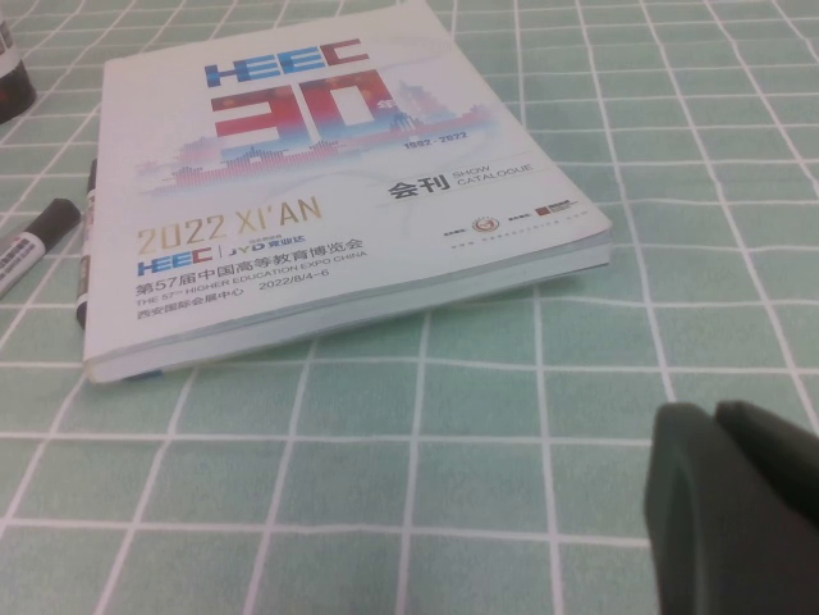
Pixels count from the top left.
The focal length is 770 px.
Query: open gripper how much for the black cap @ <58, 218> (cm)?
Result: 1.6
